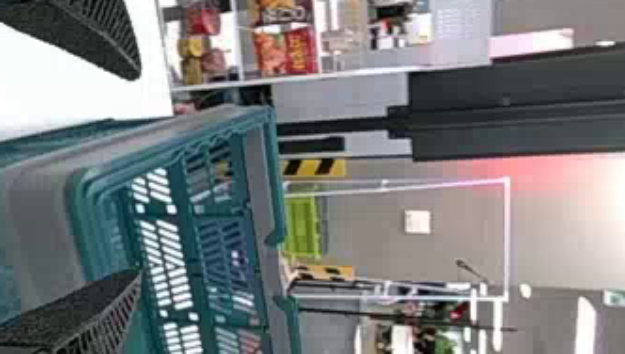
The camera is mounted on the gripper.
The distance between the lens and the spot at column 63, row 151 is 0.27 m.
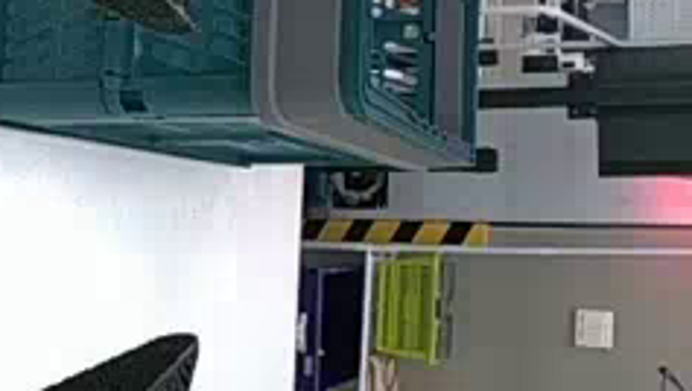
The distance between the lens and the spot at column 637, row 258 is 2.04 m.
